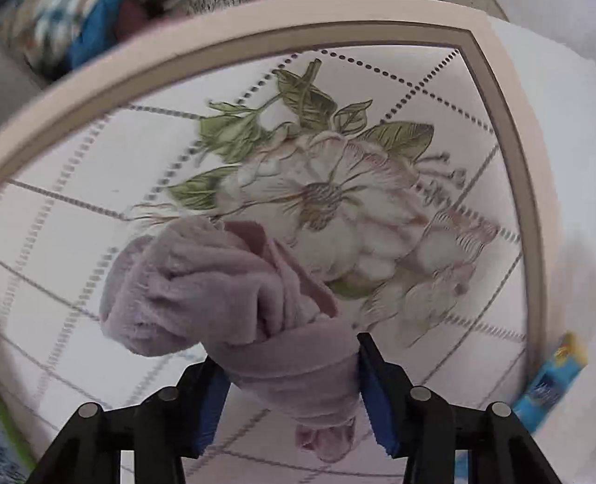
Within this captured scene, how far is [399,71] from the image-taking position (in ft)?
0.409

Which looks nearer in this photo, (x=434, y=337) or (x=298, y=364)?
(x=298, y=364)

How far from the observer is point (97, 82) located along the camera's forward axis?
0.373 ft

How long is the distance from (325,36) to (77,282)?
7.30 inches

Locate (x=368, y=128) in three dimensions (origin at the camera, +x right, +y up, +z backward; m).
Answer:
(0.033, 0.054, -0.124)

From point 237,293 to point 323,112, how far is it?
9.2cm

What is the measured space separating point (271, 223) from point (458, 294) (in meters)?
0.099

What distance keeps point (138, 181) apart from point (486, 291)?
186 mm

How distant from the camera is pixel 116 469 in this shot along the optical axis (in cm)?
4.6

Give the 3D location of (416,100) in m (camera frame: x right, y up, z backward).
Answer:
(0.061, 0.074, -0.125)

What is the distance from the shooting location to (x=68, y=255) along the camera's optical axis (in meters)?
0.117

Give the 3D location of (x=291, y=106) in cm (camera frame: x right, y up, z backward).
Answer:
(-0.3, 6.3, -12.2)

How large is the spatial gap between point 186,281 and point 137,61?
131mm

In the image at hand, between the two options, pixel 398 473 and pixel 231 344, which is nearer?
pixel 231 344

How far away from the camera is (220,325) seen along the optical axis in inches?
3.08

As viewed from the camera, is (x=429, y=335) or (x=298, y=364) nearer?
(x=298, y=364)

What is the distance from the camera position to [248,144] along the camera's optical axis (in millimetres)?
121

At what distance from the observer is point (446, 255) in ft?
0.416

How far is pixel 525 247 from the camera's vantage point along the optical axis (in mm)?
130

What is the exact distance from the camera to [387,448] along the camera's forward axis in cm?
6.1

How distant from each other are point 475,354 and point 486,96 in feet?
0.499
